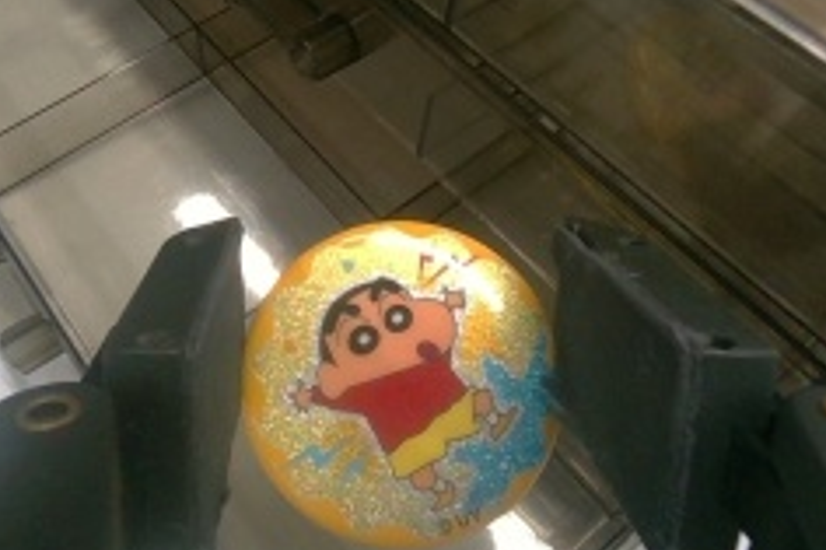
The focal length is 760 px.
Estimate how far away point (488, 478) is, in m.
0.085
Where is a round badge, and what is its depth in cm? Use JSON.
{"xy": [400, 425], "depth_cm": 8.6}
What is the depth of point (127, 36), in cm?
21.1
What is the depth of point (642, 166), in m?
0.105
